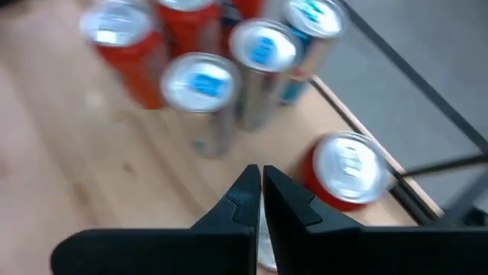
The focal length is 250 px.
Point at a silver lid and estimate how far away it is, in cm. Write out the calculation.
Position in the image: (200, 80)
Opposite edges: (161, 82), (239, 82)
Span in pixels = 239 - 161 = 78 px
Real span ≈ 6.0 cm
Distance from the camera = focal length * real span / span in pixels = 250 * 6.0 / 78 = 19.2 cm
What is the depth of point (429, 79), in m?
1.466
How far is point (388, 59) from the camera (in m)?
1.500
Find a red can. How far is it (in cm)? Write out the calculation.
Position in the image: (188, 16)
Opposite edges: (165, 28), (219, 28)
Span in pixels = 219 - 165 = 54 px
Real span ≈ 5.5 cm
Distance from the camera = focal length * real span / span in pixels = 250 * 5.5 / 54 = 25.5 cm
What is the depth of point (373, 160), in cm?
18.8
